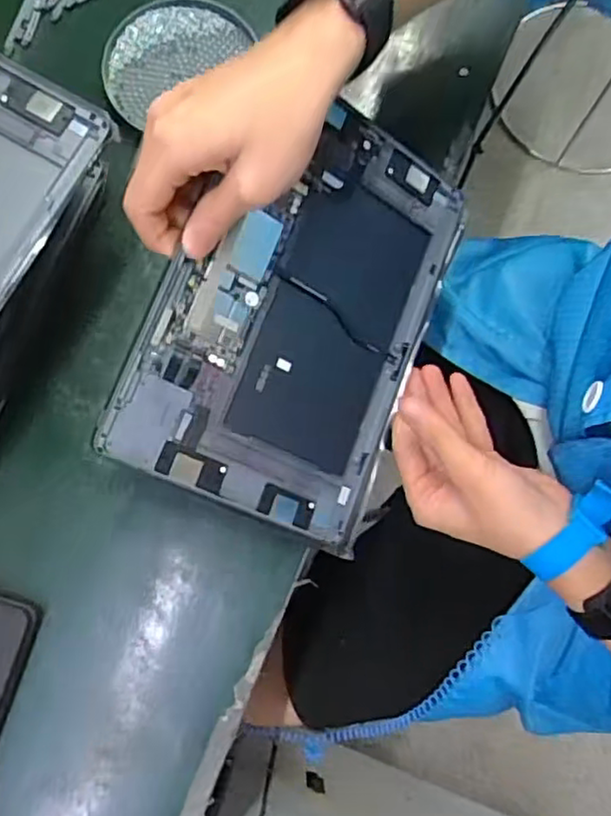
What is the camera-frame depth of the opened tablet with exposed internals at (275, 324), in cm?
41.0
